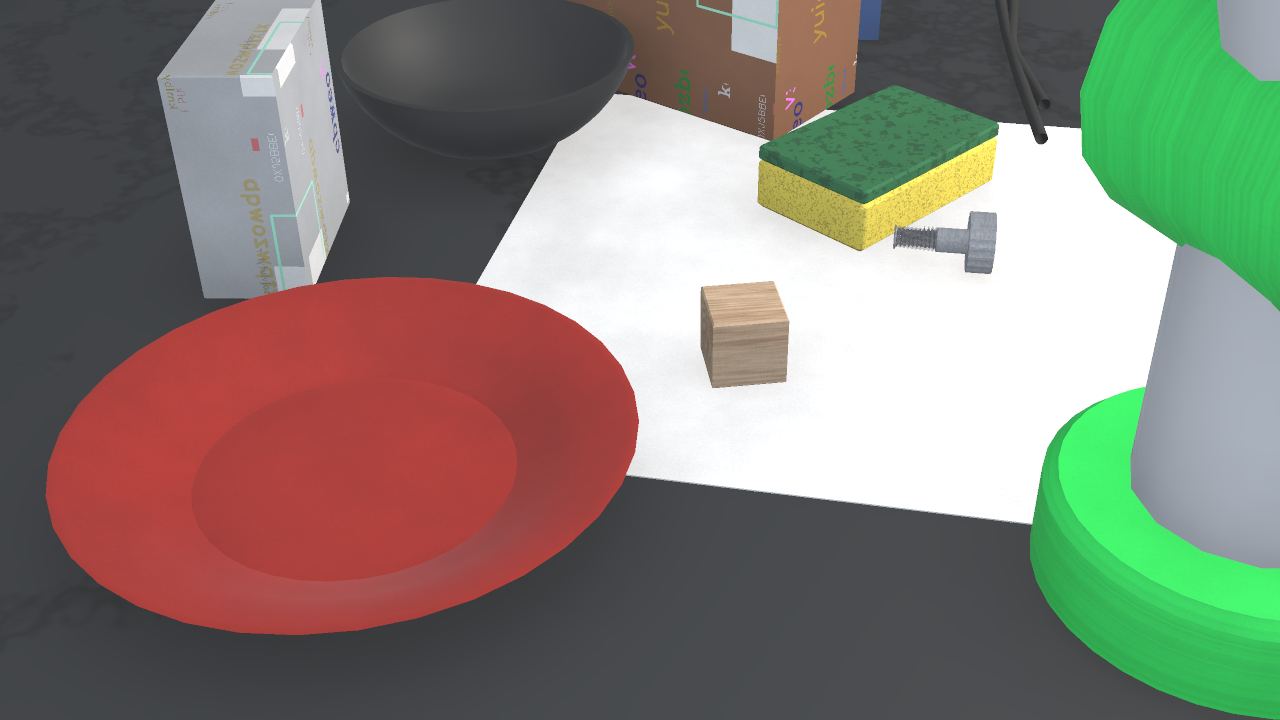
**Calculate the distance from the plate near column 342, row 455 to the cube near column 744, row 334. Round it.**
14 cm

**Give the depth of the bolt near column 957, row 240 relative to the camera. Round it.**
57 cm

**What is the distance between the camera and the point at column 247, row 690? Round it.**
41 cm

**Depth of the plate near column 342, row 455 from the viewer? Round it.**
49 cm

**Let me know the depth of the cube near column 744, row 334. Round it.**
51 cm

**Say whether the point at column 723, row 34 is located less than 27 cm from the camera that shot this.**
no

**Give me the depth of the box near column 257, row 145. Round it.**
54 cm

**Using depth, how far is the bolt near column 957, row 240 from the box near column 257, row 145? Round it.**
27 cm

